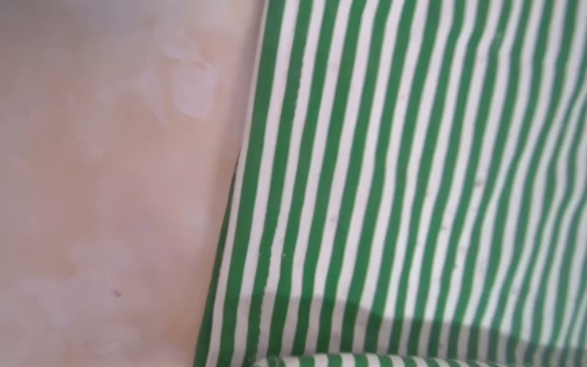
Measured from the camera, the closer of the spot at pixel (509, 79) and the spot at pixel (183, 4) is the spot at pixel (183, 4).
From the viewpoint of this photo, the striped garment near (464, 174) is 121 mm away.
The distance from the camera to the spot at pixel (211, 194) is 106 mm.
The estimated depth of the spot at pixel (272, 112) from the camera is 108 mm.
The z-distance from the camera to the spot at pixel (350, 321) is 115 mm.
